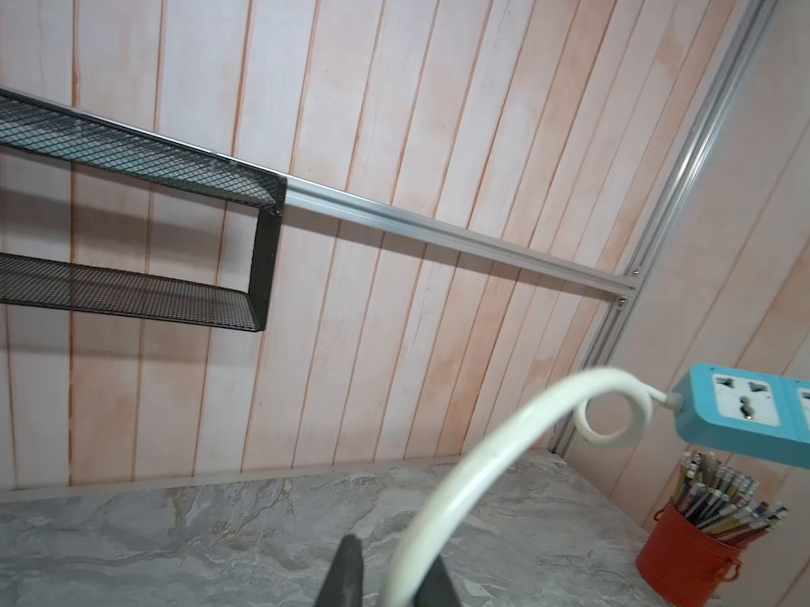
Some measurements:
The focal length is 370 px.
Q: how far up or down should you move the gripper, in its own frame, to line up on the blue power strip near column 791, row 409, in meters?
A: 0.067 meters down
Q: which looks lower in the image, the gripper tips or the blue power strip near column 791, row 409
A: the gripper tips
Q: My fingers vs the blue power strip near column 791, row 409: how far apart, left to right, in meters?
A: 0.271 meters right
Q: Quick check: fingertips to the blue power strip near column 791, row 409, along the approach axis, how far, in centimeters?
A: 14.1 centimeters
